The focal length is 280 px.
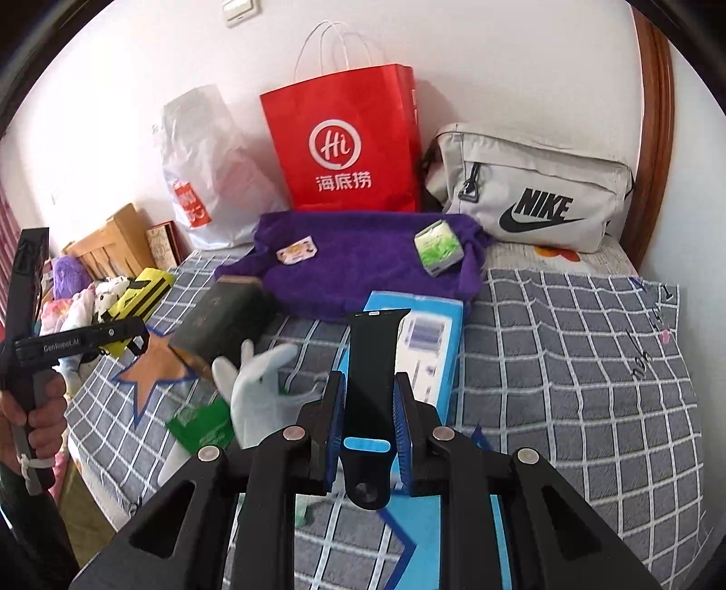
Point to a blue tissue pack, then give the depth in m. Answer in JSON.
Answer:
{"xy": [426, 344], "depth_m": 0.215}

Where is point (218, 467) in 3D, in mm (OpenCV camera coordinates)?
(-39, 41, 56)

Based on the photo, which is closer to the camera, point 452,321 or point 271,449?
point 271,449

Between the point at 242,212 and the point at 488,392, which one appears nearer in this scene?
the point at 488,392

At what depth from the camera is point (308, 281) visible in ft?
1.249

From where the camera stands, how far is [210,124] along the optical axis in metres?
0.324

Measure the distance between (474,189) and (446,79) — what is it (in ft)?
0.722

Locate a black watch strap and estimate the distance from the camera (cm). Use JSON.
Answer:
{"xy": [372, 363], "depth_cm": 12.1}

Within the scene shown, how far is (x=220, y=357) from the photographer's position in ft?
0.846

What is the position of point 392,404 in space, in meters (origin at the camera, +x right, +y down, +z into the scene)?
(0.010, 0.039, 0.111)

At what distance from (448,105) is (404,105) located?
132 mm

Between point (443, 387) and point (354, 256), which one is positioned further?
point (354, 256)

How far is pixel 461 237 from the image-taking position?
13.79 inches

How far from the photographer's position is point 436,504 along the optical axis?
171 millimetres

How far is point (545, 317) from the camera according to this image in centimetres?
27.9

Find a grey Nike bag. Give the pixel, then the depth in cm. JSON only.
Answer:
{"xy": [536, 191], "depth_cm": 32.3}

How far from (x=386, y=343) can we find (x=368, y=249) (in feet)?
1.014

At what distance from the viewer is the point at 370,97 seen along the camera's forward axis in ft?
1.016

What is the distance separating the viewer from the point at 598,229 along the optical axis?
0.319 metres

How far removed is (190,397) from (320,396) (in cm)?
16.7
